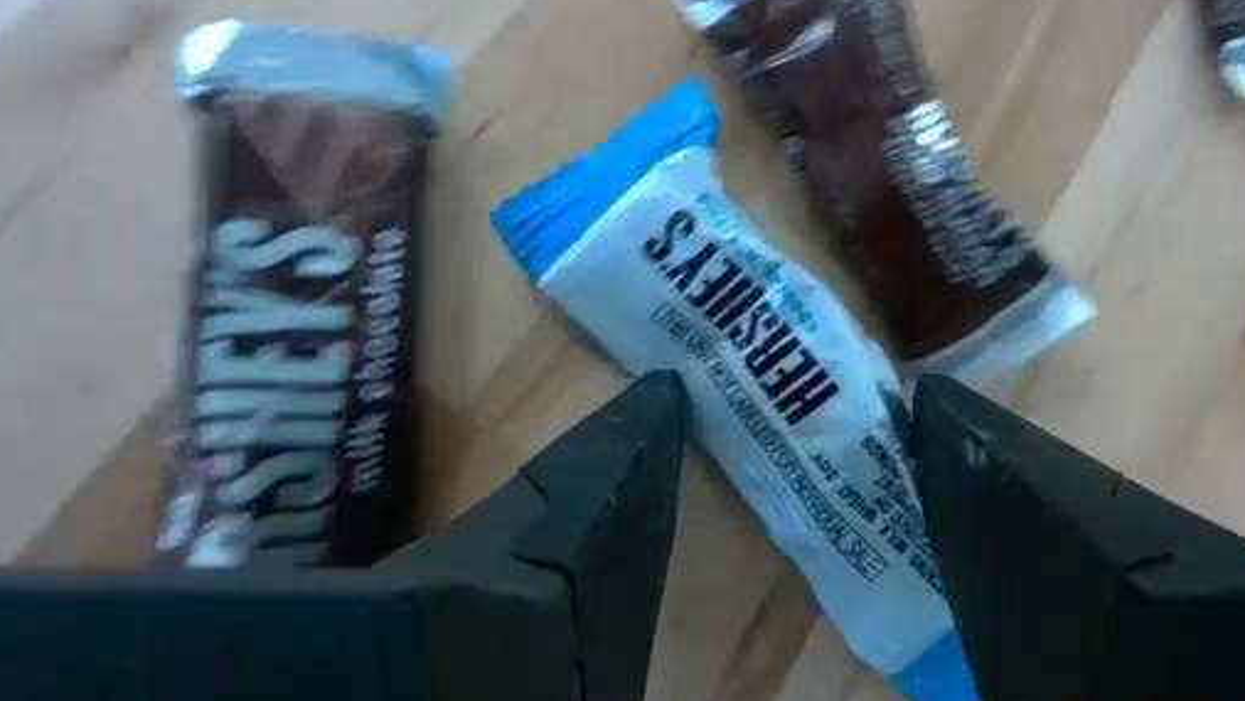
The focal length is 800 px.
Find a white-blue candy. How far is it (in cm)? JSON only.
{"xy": [763, 382], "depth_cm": 10.4}
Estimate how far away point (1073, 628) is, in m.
0.065
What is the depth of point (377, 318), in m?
0.096
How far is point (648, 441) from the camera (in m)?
0.082
